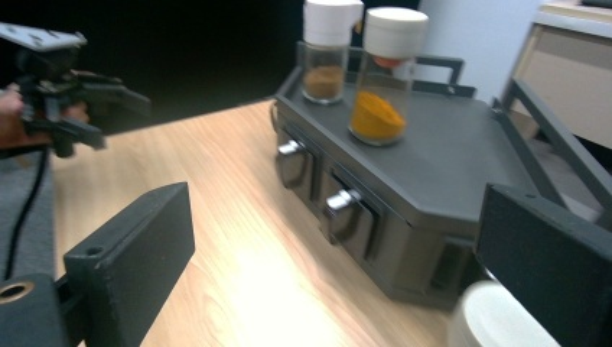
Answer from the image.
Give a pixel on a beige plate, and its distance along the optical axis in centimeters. I can't answer that: there isn't a beige plate in the photo.
Could you estimate how far the white cap located at (497,320) is from the camera? [centimeters] Somewhere near 26.2 centimeters.
Say the depth of point (108,169). [centimeters] Depth: 56.9 centimeters.
